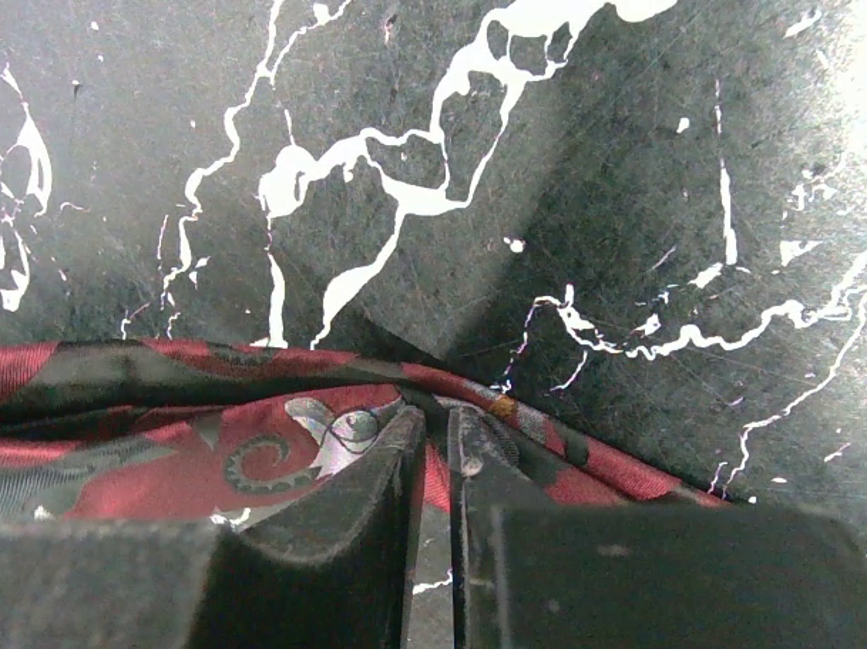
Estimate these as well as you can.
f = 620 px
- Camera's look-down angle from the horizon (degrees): 54
